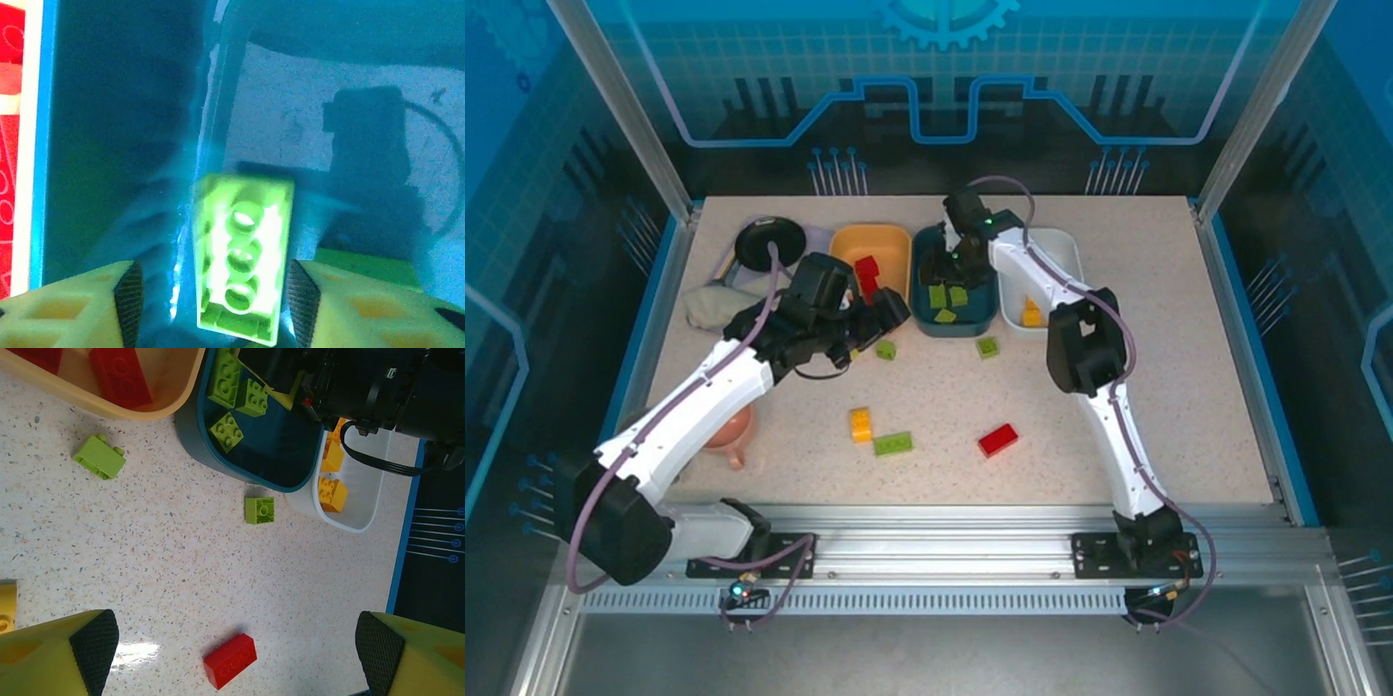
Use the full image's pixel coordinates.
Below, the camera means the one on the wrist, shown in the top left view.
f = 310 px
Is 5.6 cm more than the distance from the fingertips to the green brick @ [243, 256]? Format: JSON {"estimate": true}
